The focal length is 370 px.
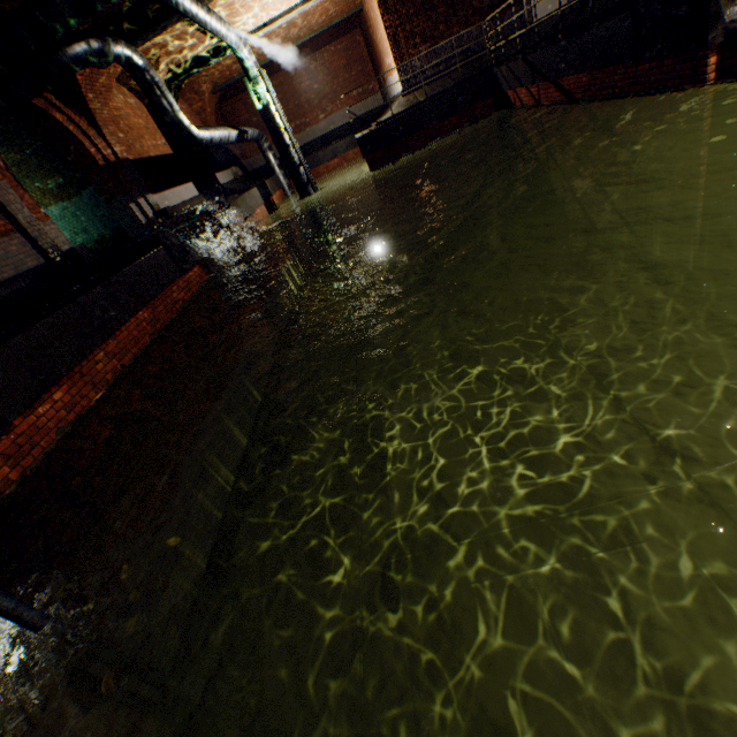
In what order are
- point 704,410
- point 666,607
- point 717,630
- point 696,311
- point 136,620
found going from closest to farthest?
point 136,620, point 717,630, point 666,607, point 704,410, point 696,311

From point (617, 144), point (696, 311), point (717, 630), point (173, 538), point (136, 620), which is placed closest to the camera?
point (136, 620)

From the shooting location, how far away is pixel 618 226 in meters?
8.77

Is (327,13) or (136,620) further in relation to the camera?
(327,13)

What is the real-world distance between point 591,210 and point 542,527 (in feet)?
27.8

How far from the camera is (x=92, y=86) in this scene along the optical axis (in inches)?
400

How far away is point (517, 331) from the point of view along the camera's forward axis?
30.6 feet

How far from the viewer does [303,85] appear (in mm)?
22094

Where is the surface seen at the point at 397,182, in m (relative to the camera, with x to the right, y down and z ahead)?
(1.12, -7.12, 14.10)

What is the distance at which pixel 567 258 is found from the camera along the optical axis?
33.6ft

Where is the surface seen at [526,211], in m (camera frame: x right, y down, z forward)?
(5.82, -5.78, 13.54)

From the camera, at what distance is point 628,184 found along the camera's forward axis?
793 centimetres

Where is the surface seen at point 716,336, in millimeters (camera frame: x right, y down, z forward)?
(5823, -529, 6160)

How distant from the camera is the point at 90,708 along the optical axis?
7.84 feet

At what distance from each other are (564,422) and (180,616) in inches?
277

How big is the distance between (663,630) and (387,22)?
18.1m

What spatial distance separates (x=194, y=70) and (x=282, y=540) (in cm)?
1682

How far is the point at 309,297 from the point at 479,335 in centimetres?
862

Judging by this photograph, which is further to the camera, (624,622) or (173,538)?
(624,622)

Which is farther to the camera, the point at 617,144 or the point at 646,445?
the point at 617,144

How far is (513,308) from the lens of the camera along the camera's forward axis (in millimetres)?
10219

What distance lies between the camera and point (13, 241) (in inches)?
288

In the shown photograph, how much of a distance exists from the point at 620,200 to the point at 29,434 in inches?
452
